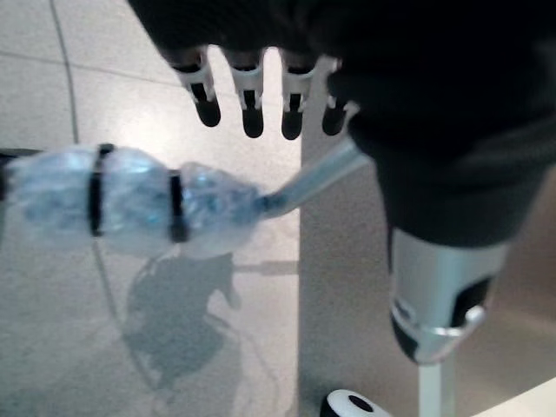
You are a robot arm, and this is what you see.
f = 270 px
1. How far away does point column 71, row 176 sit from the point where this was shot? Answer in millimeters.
It's about 118mm away.
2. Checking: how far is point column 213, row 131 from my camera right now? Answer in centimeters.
It's 42.2cm away.
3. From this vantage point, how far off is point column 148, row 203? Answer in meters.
Estimated at 0.128m.
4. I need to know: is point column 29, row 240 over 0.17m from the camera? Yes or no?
Yes
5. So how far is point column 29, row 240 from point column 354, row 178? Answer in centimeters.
They're about 49.2cm apart.
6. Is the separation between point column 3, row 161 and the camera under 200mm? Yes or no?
No
